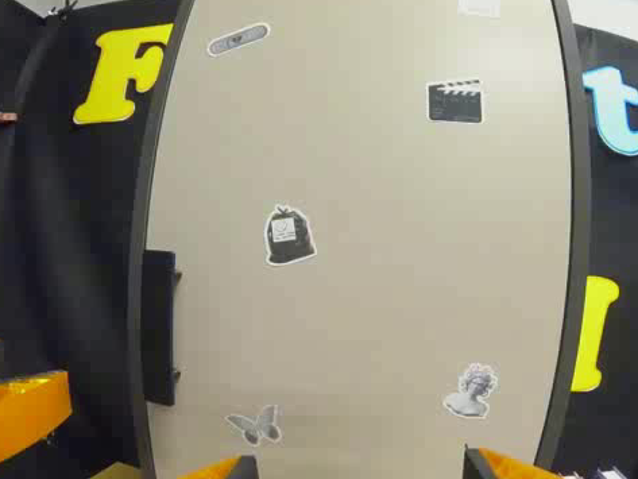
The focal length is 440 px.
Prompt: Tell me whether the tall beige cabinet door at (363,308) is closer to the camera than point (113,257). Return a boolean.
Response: True

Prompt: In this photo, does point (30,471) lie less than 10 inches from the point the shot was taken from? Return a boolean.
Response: False

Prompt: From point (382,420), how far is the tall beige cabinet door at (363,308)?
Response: Approximately 4.0 inches

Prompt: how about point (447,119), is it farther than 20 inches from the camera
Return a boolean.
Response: False

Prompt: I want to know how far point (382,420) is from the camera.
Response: Approximately 11.9 inches

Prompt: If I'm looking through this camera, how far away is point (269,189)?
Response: Approximately 13.2 inches

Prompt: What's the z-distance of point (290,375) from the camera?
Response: Approximately 12.6 inches

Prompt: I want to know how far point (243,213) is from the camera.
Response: Approximately 13.4 inches

